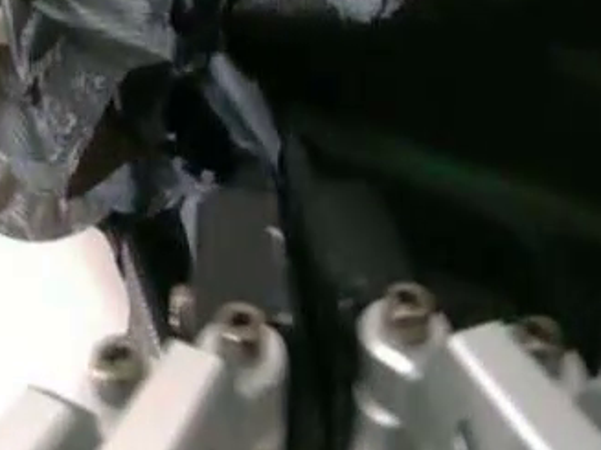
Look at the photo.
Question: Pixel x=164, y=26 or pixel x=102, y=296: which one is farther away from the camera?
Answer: pixel x=102, y=296

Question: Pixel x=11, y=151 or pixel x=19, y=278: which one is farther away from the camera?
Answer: pixel x=19, y=278

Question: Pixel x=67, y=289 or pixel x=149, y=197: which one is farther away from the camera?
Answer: pixel x=67, y=289

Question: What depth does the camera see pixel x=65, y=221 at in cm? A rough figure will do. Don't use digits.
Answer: fourteen centimetres

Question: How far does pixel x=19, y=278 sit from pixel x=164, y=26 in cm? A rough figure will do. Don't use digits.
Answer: ten centimetres

